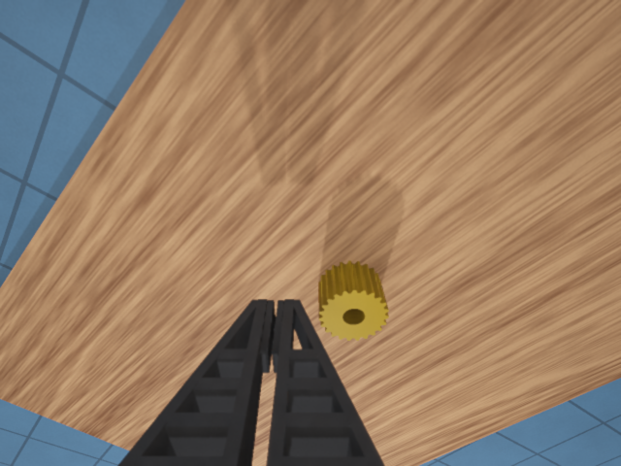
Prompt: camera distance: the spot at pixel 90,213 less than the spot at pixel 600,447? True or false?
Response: True.

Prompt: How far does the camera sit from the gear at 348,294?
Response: 10.2 centimeters.

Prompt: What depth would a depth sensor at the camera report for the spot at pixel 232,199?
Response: 10.2 centimeters.

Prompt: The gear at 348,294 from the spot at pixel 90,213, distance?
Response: 8.2 centimeters.

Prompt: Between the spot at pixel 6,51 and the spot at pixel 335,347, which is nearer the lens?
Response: The spot at pixel 6,51.

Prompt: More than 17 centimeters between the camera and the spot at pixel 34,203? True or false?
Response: False.

